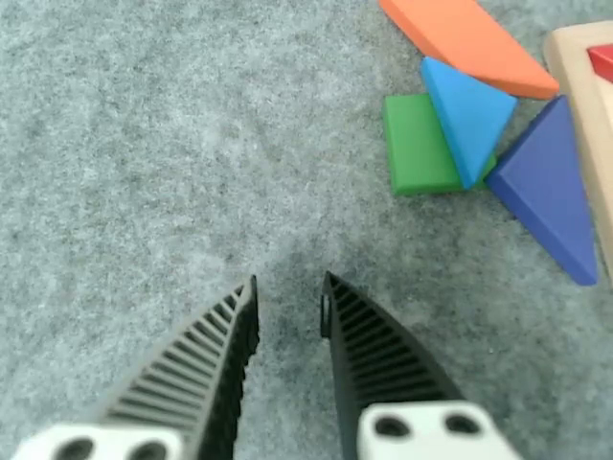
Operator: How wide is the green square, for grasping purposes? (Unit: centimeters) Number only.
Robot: 1.9
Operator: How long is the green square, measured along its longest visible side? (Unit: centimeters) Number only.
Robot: 3.4
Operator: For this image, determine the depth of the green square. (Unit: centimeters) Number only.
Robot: 14.2
